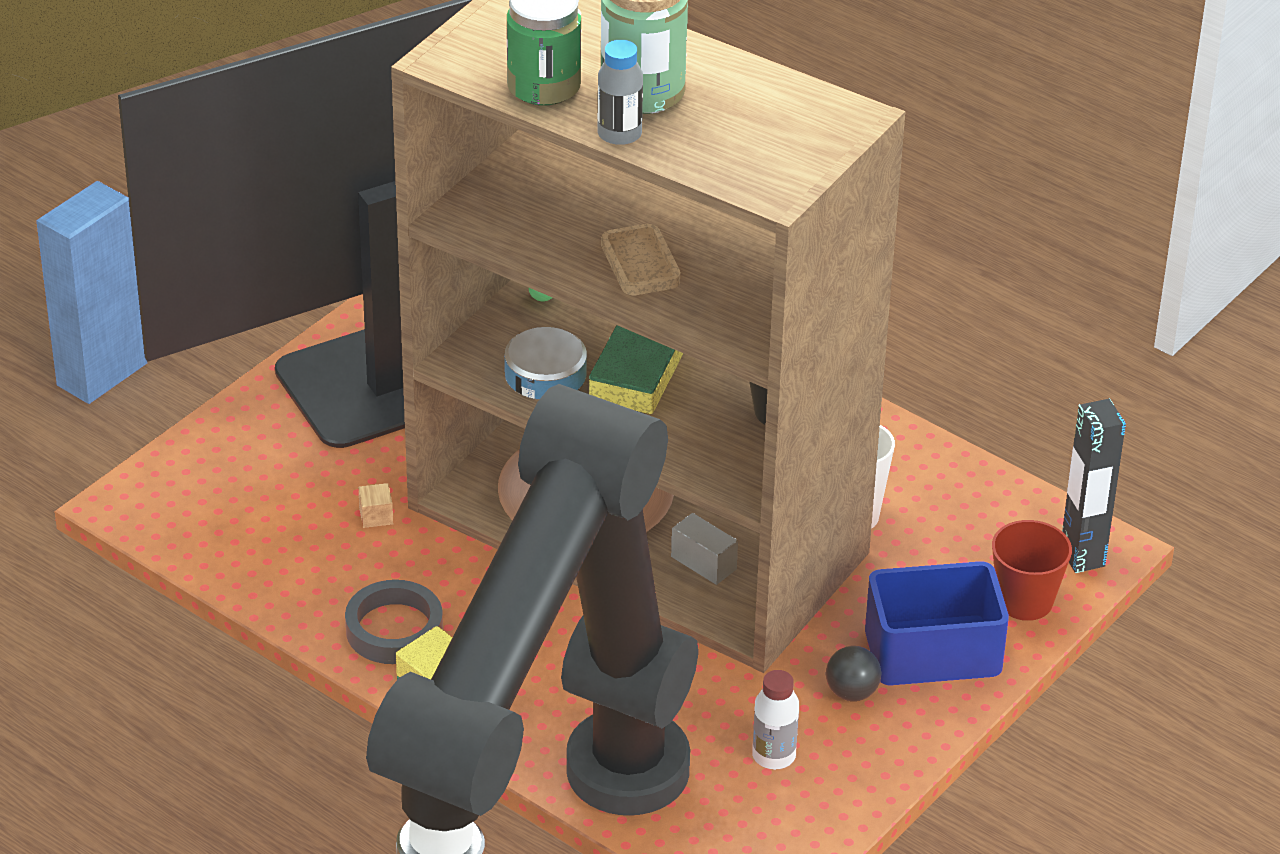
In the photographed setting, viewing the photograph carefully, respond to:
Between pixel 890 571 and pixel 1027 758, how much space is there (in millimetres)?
1160

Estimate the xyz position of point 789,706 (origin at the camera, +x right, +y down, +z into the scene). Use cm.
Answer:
(14.8, 27.6, 343.6)

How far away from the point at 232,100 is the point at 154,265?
0.206 metres

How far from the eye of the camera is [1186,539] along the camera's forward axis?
5013mm

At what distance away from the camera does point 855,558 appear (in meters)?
3.692

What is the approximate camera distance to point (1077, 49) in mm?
5930

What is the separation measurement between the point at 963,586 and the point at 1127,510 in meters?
1.487

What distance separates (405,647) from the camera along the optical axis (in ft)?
11.638

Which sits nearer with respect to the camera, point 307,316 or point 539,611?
point 539,611

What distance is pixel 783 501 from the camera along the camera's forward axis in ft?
11.316

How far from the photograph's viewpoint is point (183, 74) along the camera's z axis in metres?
5.833

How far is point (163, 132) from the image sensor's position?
11.651 ft

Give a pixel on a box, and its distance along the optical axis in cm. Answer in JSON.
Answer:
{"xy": [1093, 483], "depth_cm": 362.1}

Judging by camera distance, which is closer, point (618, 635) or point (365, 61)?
point (618, 635)

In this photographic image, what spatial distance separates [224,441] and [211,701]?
974 mm

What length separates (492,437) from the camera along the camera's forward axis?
12.576 ft

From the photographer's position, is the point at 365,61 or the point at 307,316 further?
the point at 307,316

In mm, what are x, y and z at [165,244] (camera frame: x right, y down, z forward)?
(-497, -191, 3642)
